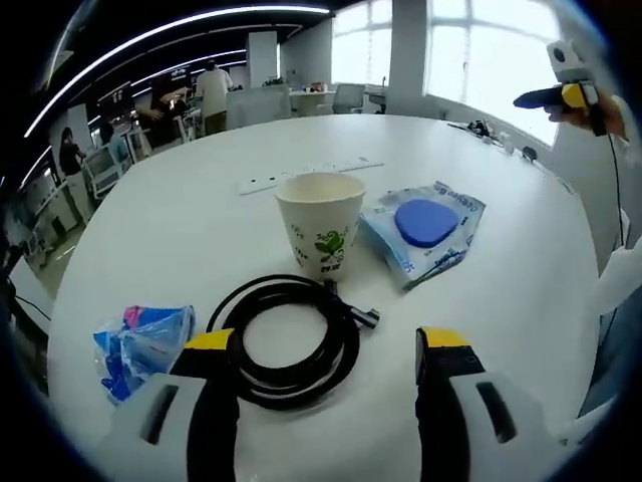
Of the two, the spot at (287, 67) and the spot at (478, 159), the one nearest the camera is the spot at (478, 159).
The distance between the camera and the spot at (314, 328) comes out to 159 mm.
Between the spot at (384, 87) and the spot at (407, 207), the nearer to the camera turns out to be the spot at (407, 207).
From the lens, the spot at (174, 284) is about 181 mm away.
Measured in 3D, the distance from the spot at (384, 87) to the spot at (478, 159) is 2817 mm.
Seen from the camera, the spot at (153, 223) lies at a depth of 260 mm.
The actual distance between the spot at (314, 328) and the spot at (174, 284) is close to 159 mm.
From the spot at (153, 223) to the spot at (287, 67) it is 6074 mm.
